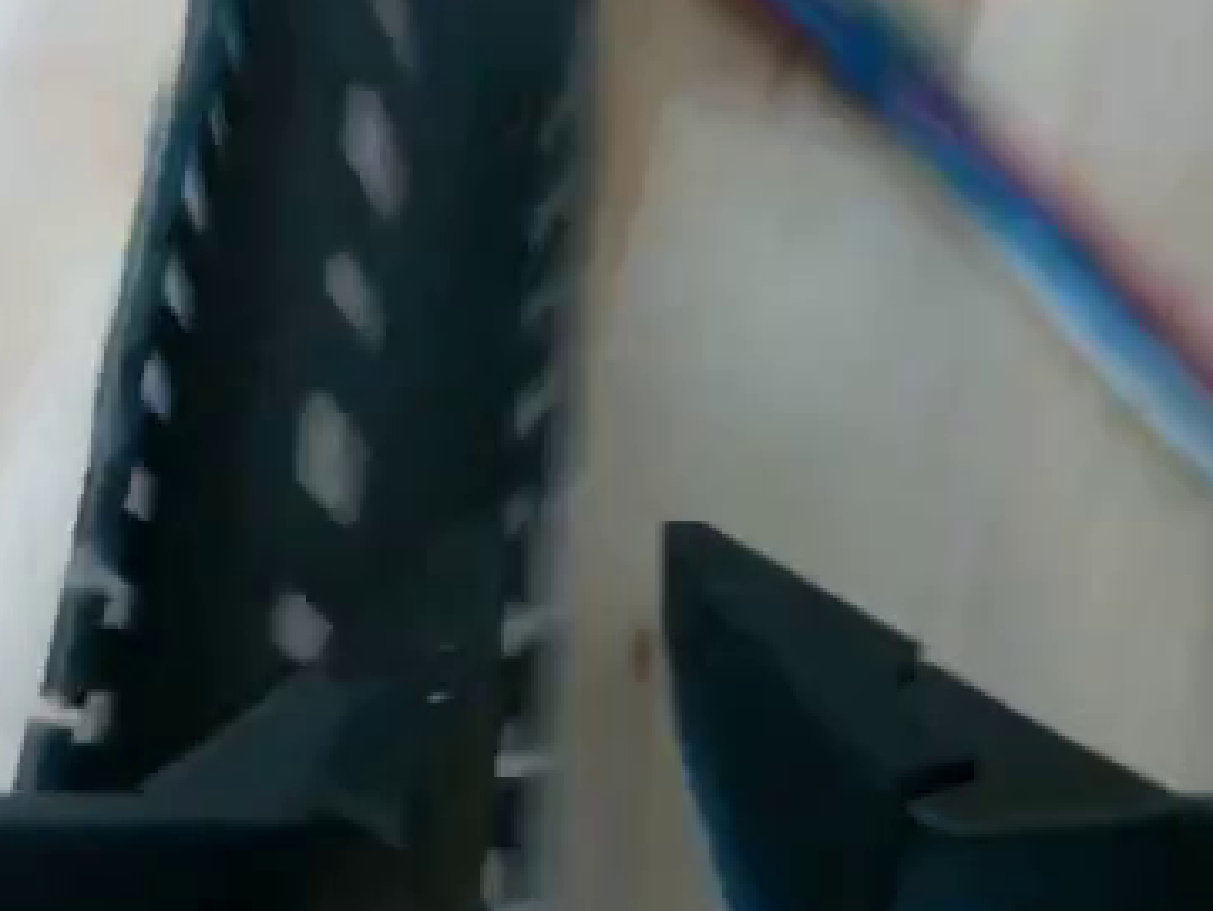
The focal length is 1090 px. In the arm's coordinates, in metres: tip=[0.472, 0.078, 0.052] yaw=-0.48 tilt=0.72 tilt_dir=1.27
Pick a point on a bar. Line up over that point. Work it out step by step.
Bar: at (371, 273)
Spot straight below the gripper: (600, 637)
Error right in the image ≈ -0.032 m
Error up in the image ≈ 0.053 m
Image right, in the arm's axes = (cos(yaw), sin(yaw)) = (cos(-0.48), sin(-0.48)) = (0.887, -0.462)
Image up, in the arm's axes = (-sin(yaw), cos(yaw)) = (0.462, 0.887)
Move = error right × image right + error up × image up = -0.032 × (0.887, -0.462) + 0.053 × (0.462, 0.887) = (-0.004, 0.062) m
Goal = tip + move = (0.472, 0.078) + (-0.004, 0.062) = (0.468, 0.140) m
Length of the move = √((-0.004)² + 0.062²) = 0.062 m
Lined up before the move (within 0.02 m)? 0.062 ≥ 0.02, so no
